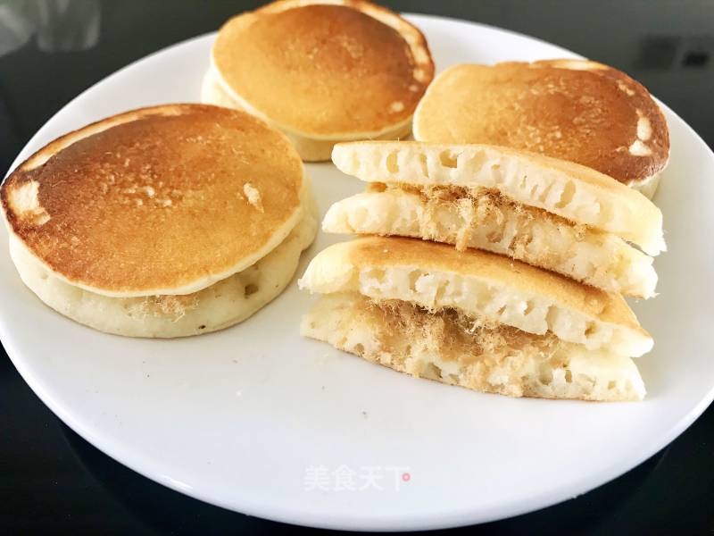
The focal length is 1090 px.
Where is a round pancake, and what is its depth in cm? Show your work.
Position in the image: (173, 308)
Opposite edges: (42, 300), (291, 279)
Apparent size = sqrt((291 - 42)^2 + (300 - 279)^2) = 250 px
Real size ≈ 7.1 cm
Distance = focal length * real size / apparent size = 1090 * 7.1 / 250 = 31.0 cm
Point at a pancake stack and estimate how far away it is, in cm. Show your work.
Position in the image: (490, 264)
Opposite edges: (324, 230), (653, 294)
Apparent size = sqrt((653 - 324)^2 + (294 - 230)^2) = 335 px
Real size ≈ 9.2 cm
Distance = focal length * real size / apparent size = 1090 * 9.2 / 335 = 29.9 cm
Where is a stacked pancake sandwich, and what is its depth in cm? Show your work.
Position in the image: (473, 320)
Opposite edges: (299, 282), (644, 352)
Apparent size = sqrt((644 - 299)^2 + (352 - 282)^2) = 352 px
Real size ≈ 9.7 cm
Distance = focal length * real size / apparent size = 1090 * 9.7 / 352 = 30.0 cm
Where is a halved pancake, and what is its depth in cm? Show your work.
Position in the image: (478, 290)
Opposite edges: (318, 255), (650, 336)
Apparent size = sqrt((650 - 318)^2 + (336 - 255)^2) = 342 px
Real size ≈ 9.3 cm
Distance = focal length * real size / apparent size = 1090 * 9.3 / 342 = 29.6 cm
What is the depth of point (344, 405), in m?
0.30
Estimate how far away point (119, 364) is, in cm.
30.3
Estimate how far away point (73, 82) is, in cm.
46.0
